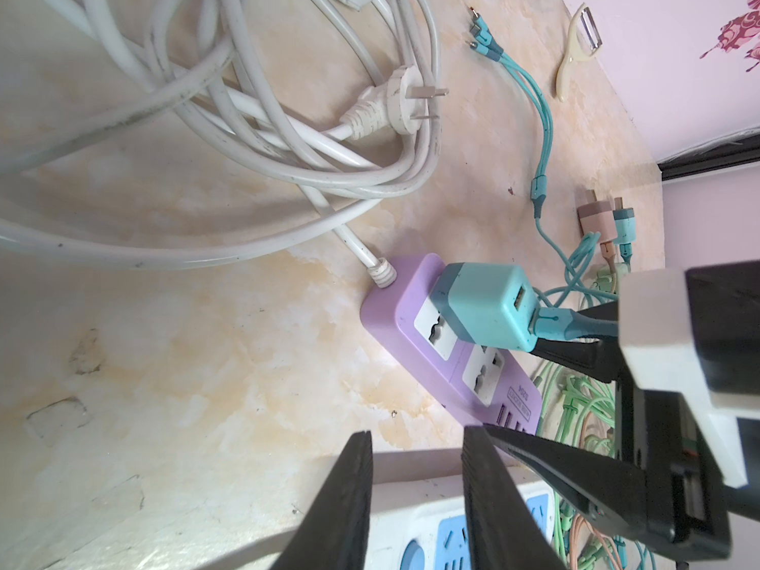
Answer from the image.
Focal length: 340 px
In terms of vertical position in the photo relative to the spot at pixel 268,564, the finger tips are further up.
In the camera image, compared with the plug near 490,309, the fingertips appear lower.
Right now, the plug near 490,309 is 0.079 metres from the gripper tips.
